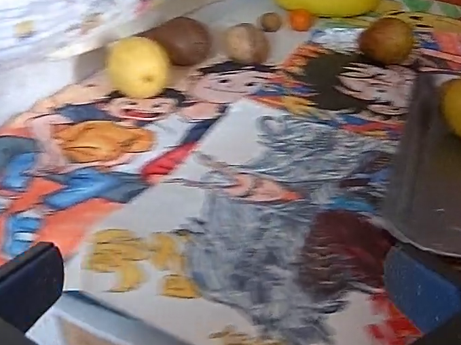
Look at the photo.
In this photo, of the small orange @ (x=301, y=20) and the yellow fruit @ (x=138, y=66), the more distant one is the small orange.
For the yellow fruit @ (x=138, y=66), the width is 0.06 meters.
